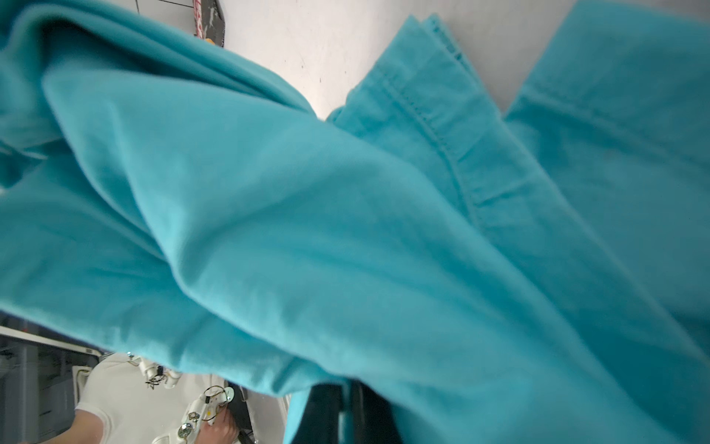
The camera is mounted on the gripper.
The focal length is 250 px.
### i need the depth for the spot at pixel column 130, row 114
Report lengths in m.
It's 0.06m away.

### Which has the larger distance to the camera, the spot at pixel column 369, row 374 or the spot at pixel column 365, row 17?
The spot at pixel column 365, row 17 lies farther out.

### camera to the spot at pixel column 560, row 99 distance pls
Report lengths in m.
Maybe 0.06m.

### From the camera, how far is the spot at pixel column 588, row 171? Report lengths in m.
Maybe 0.06m.

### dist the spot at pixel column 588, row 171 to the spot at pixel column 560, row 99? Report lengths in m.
It comes to 0.02m.

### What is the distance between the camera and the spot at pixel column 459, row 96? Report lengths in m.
Estimated at 0.08m.

